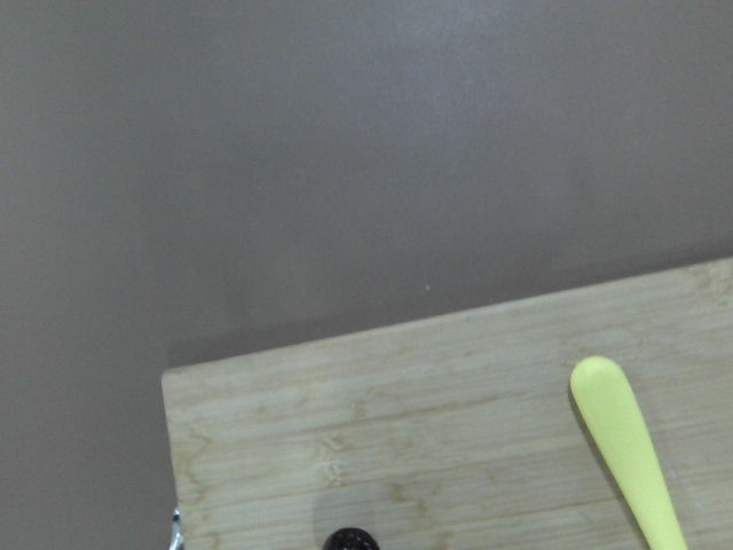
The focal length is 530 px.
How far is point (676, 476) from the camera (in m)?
0.217
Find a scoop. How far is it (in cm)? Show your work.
Position in the image: (601, 390)
Edges: (608, 465), (653, 447)
Size in the image = √((653 - 608)² + (465 - 447)²) = 48 px
True size ≈ 1.9 cm
Depth = focal length · true size / size in the image = 530 · 1.9 / 48 = 21.0 cm
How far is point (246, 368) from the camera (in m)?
0.244
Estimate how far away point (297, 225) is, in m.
0.262
